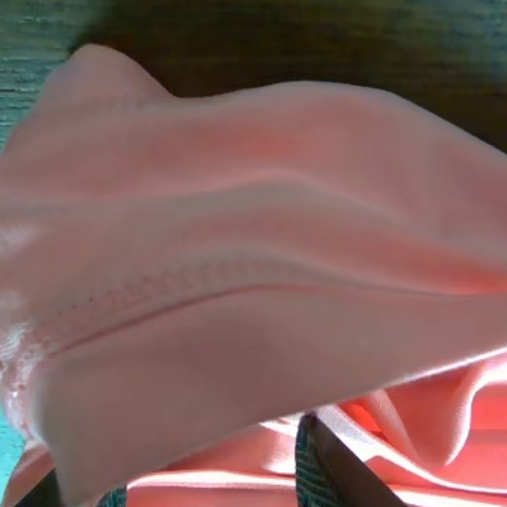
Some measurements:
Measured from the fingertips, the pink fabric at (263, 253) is 5 cm away.
